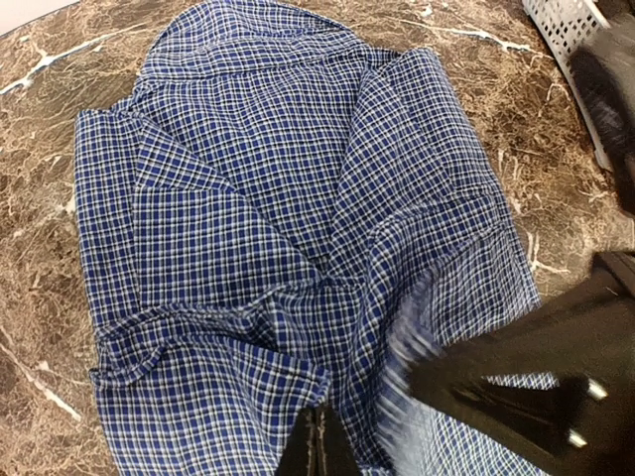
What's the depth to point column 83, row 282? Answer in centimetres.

18.0 cm from the camera.

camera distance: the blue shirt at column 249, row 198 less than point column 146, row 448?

No.

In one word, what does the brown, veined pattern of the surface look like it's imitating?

Marble

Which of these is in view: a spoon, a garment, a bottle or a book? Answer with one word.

Garment

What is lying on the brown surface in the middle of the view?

A blue and white checked piece of clothing is lying on the brown surface.

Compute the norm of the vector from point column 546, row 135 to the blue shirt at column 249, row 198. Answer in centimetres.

They're about 28.7 cm apart.

